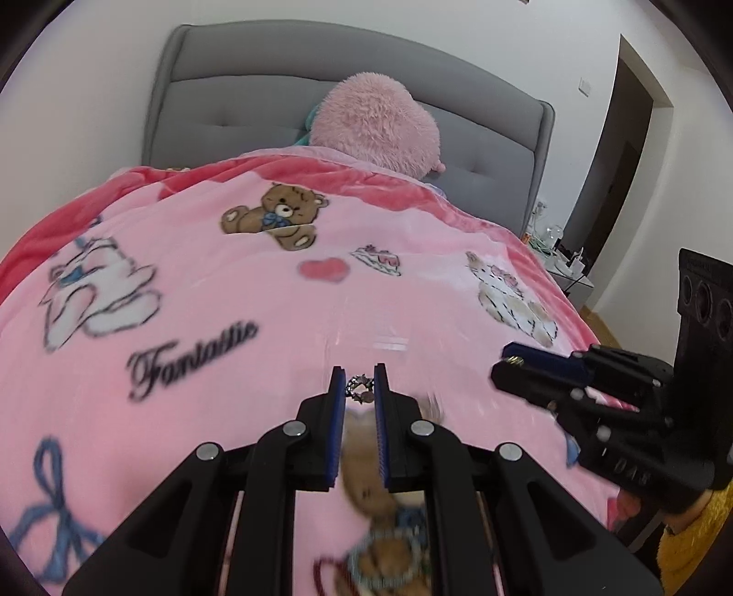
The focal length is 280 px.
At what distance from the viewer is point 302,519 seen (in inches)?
6.91

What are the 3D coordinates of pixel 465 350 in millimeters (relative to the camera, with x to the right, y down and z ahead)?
(142, 58, 369)

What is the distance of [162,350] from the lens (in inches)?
9.43

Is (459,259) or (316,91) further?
(316,91)

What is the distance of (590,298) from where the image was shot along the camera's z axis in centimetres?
178.8

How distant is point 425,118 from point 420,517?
916mm

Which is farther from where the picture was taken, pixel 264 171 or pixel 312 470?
pixel 264 171

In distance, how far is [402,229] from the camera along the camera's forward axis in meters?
0.585

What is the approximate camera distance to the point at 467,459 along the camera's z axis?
0.064 m

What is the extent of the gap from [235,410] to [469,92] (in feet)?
3.694

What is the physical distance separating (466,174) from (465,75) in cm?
39.8

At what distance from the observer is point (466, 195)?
905 mm

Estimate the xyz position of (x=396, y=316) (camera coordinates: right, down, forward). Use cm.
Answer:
(4.6, 1.0, 39.0)

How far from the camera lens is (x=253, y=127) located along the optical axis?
0.711 metres

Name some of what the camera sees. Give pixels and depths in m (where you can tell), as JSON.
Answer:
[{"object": "clear plastic bag", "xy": [385, 335]}, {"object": "pink blanket", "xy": [206, 284], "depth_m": 0.332}, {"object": "small silver ring", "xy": [361, 390]}, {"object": "fluffy pink cushion", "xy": [376, 124], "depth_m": 0.653}, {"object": "dark doorway", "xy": [614, 174]}, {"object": "grey headboard", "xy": [238, 101], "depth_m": 0.670}]

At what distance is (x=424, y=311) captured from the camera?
0.413 metres

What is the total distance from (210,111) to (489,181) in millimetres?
1025

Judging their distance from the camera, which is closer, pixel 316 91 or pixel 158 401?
pixel 158 401
